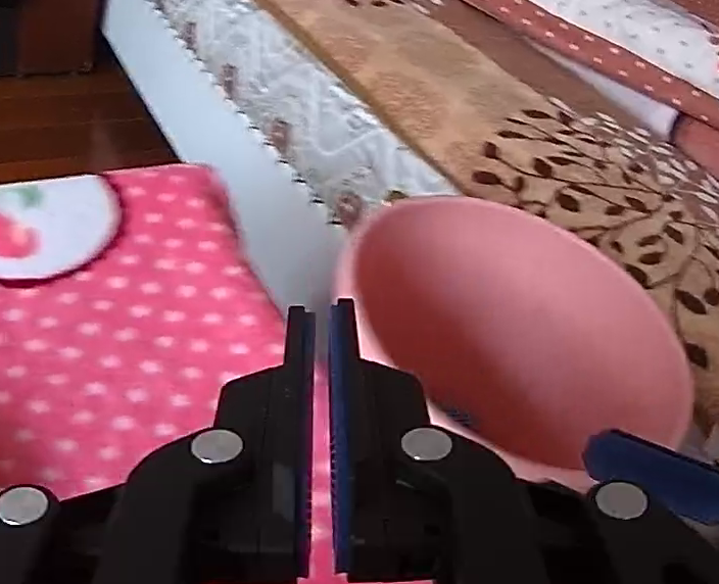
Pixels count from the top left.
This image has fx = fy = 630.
In camera coordinates, point (x=19, y=458) has a depth of 227 mm.
In camera coordinates, point (x=572, y=271) has a depth of 432 mm.
In camera coordinates, point (x=313, y=190) has a depth of 749 mm.
In camera coordinates, the pink polka-dot blanket at (x=70, y=325) has a depth of 280 mm.
In camera coordinates, point (x=644, y=97) has a depth of 651 mm.
In camera coordinates, point (x=170, y=126) has a depth of 1058 mm.
Measured from the camera, point (x=31, y=263) is 291 mm away.
From where the picture was taken, point (x=128, y=117) is about 1226 mm away.
